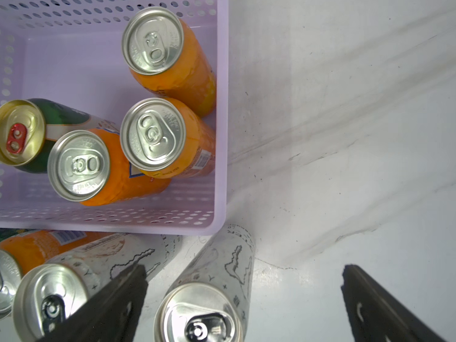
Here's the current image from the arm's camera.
(1) To keep a tool well away from the dark green can at pixel (29, 123), on which side of the Monster can at pixel (204, 308) should it wait, left or right in the image?
Solution: right
(2) Cutting the photo along a vertical line between the dark green can at pixel (29, 123) and the orange can at pixel (163, 53), which half, right or left, would the dark green can at pixel (29, 123) end up in?
Solution: left
(3) Would packing the orange can at pixel (163, 53) away shrink the tally of items right of the gripper in the camera's view?
Solution: no
